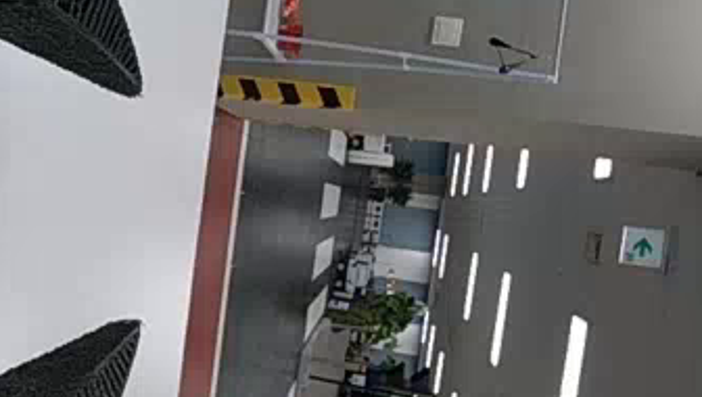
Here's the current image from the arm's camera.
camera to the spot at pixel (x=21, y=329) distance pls 0.291 m
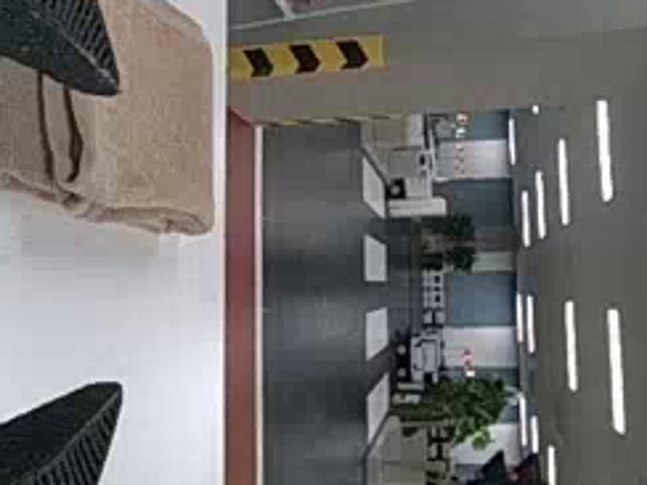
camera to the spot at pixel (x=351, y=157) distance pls 6.063 m
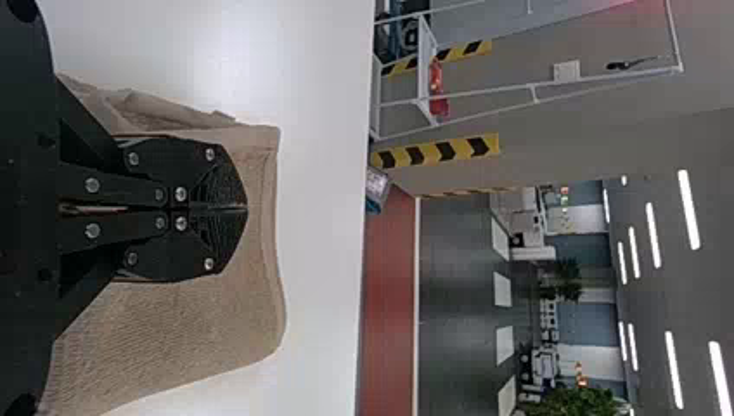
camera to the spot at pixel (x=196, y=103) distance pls 0.315 m
